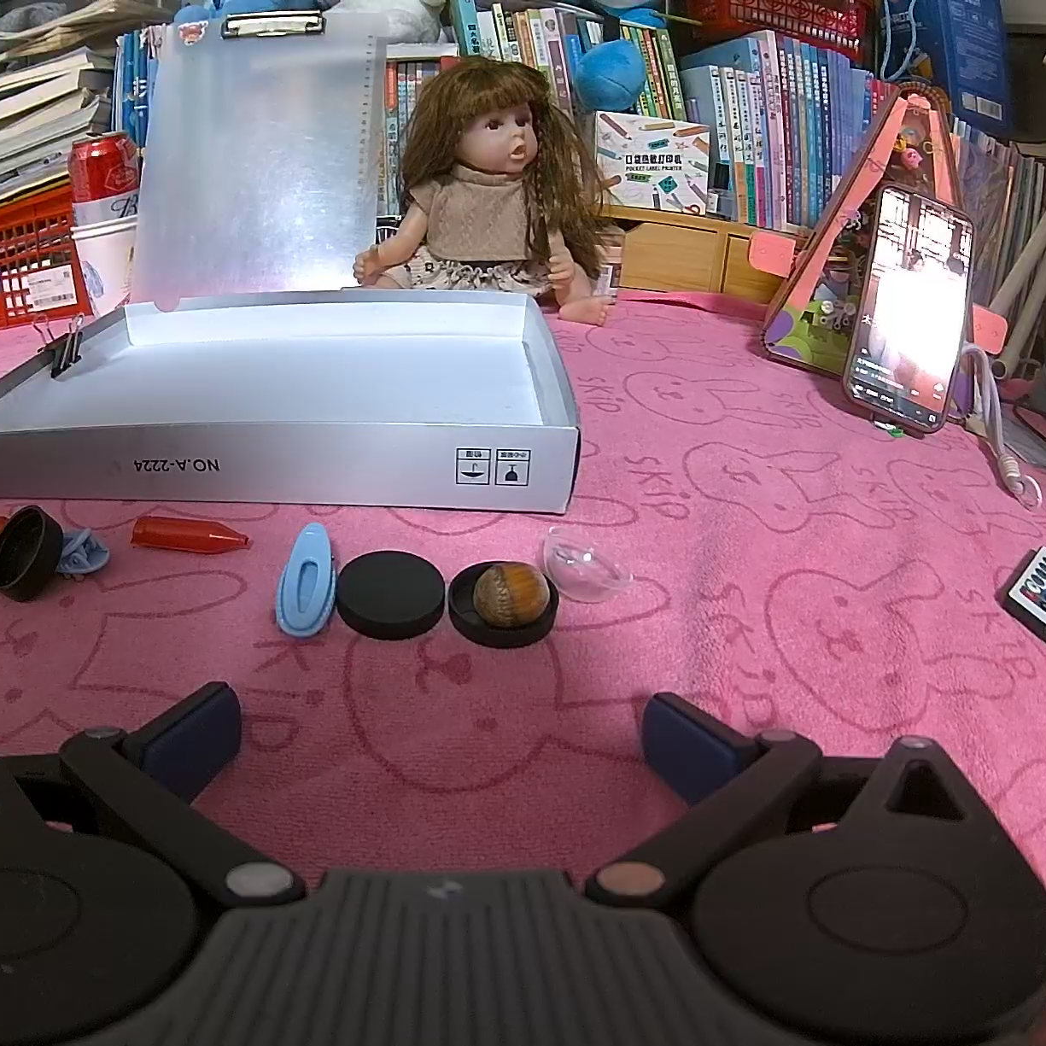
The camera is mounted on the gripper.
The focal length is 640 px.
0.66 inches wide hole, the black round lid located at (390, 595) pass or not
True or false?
false
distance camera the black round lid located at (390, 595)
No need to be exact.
19 centimetres
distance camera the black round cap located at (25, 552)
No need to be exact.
19 centimetres
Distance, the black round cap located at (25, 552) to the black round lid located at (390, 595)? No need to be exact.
14 centimetres
